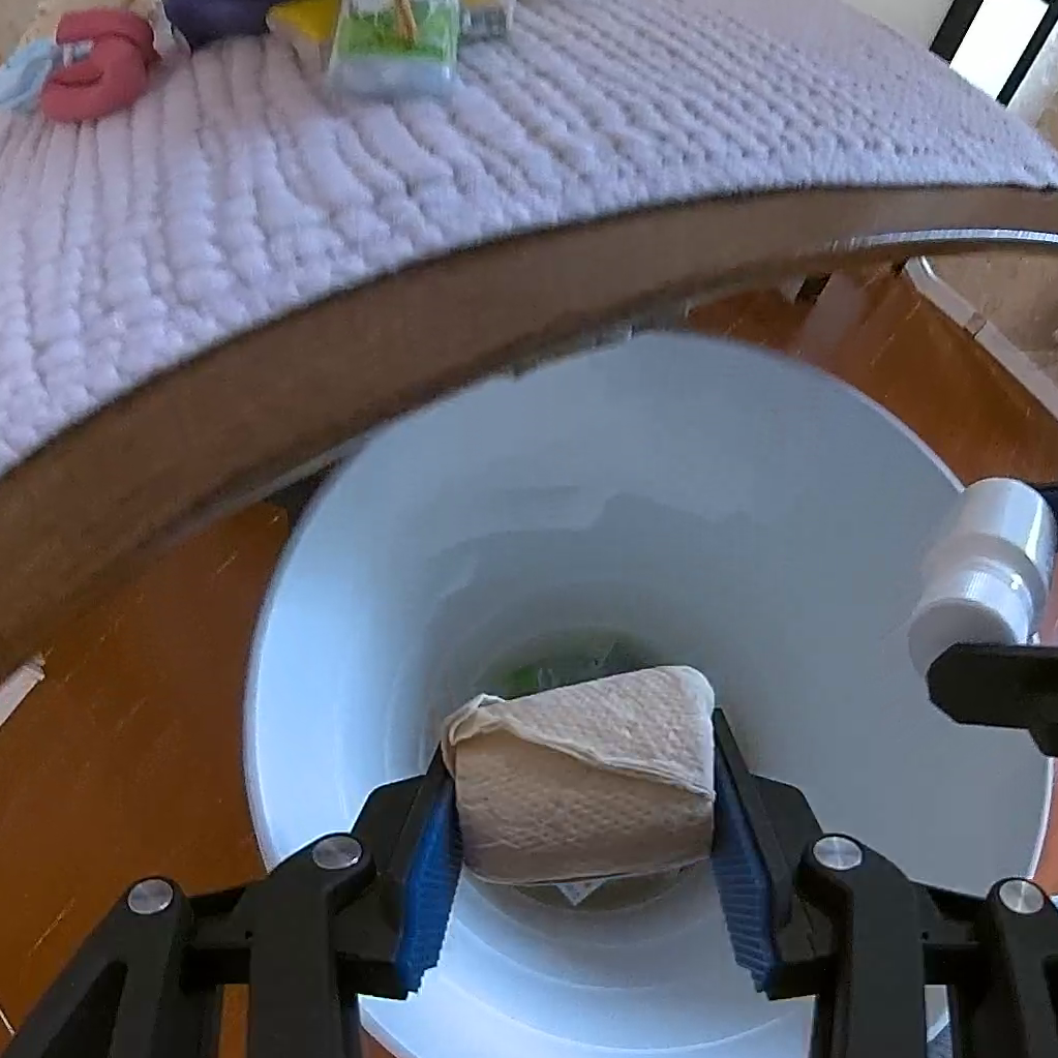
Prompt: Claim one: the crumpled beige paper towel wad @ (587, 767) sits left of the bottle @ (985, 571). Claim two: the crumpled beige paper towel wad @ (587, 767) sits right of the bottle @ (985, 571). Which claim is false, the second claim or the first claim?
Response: The second claim

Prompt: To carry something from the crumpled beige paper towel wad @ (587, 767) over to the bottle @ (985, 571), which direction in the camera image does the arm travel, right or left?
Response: Right

